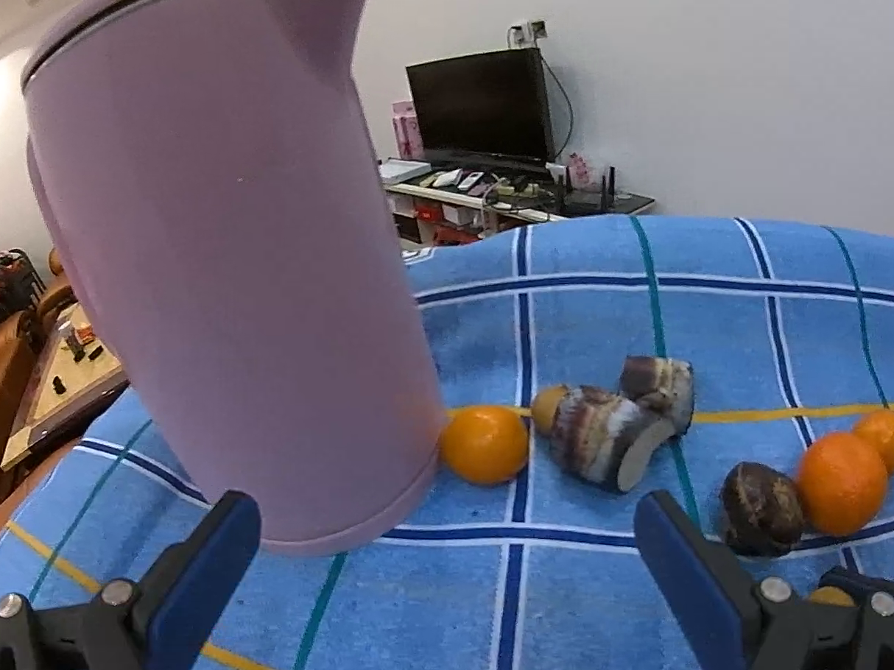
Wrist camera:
If the image is given a quarter turn clockwise, would the yellow-brown round fruit at [485, 439] end up below or above the smaller dark brown fruit at [763, 509]?
Answer:
Above.
Passing an item from the spot of the smaller dark brown fruit at [763, 509] to the spot of the yellow-brown round fruit at [485, 439], which image direction does it move: left or right?
Answer:
Left.
